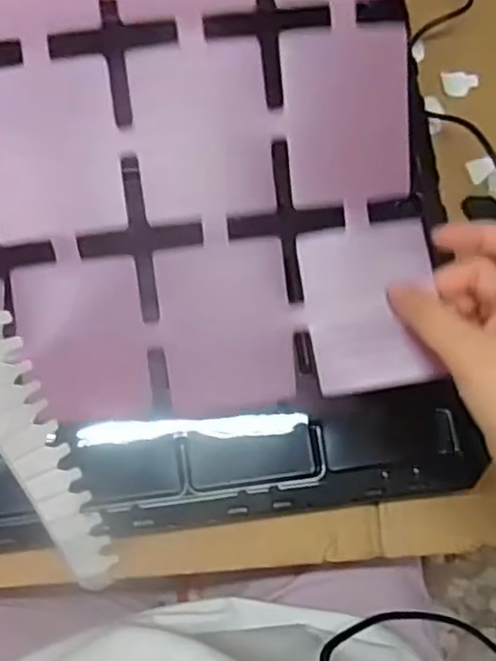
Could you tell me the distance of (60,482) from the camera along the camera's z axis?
0.35m

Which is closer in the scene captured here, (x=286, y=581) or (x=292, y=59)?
(x=292, y=59)

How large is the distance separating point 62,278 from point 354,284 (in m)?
0.16

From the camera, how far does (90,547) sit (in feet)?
1.26

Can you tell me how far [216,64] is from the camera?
37.2cm

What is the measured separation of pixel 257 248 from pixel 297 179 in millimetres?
44

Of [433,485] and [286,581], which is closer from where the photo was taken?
[433,485]

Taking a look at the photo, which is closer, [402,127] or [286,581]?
[402,127]

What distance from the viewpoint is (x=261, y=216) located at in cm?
37.9

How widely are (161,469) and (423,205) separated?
237mm

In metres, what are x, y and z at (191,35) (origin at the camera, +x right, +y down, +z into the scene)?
(-0.031, -0.154, 0.369)

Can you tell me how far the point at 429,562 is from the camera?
968 mm

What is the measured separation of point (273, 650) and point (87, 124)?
362 mm

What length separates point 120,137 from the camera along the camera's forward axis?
0.36 m

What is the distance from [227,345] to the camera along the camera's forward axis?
1.265ft

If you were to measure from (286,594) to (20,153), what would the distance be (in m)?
0.38

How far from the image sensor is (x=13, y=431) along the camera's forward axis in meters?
0.31

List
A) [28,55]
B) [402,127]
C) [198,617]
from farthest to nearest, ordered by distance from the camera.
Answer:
[198,617] > [402,127] > [28,55]

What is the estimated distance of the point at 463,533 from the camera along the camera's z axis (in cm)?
44.7

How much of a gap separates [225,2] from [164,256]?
136 millimetres

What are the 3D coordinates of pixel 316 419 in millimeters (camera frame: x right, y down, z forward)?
(40, 55, 415)

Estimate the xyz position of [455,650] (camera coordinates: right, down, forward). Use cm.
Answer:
(26.6, 41.6, 88.0)

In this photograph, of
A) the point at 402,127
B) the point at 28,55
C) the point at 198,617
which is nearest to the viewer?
the point at 28,55
